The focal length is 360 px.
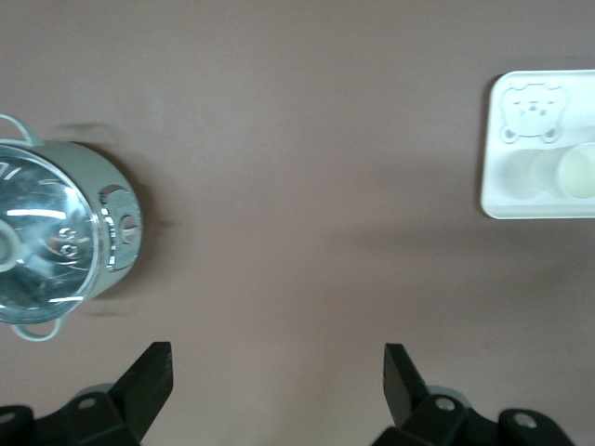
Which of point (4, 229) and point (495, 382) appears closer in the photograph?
point (4, 229)

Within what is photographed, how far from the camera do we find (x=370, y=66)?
0.535m

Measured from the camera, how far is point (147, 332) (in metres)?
0.634

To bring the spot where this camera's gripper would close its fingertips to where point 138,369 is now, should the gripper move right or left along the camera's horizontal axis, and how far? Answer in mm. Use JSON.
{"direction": "left", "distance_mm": 47}

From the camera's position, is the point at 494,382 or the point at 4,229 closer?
the point at 4,229

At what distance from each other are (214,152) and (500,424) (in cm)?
53.3

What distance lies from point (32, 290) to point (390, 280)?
0.531m

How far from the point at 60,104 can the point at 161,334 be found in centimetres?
40.9

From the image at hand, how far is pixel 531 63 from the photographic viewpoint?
20.88 inches

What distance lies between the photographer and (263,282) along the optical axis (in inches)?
24.02

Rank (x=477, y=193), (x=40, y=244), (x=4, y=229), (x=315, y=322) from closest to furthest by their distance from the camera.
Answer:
1. (x=4, y=229)
2. (x=40, y=244)
3. (x=477, y=193)
4. (x=315, y=322)

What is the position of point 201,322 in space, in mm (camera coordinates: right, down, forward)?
(-173, 168, 628)

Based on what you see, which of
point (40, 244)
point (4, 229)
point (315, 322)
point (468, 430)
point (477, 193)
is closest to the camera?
point (468, 430)

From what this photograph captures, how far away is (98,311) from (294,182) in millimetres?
412

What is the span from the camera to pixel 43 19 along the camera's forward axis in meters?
0.529

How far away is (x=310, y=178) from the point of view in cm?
57.2

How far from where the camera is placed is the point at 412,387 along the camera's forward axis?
0.115m

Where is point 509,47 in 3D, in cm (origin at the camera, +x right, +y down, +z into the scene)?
(30.7, -26.4, 52.6)

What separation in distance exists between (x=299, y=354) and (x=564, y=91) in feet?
1.947

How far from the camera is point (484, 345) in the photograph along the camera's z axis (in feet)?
2.060

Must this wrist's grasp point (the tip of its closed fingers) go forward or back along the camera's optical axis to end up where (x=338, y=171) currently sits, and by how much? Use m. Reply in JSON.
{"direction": "forward", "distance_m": 0.405}

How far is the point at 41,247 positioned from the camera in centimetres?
49.2

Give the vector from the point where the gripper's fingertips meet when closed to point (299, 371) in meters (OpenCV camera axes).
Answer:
(0.009, 0.196, 0.480)

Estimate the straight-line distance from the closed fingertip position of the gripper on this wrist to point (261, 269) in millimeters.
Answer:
445

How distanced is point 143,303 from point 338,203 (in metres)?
0.378

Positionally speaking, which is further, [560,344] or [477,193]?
[560,344]

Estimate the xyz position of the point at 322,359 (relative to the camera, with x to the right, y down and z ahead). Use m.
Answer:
(0.038, 0.235, 0.639)
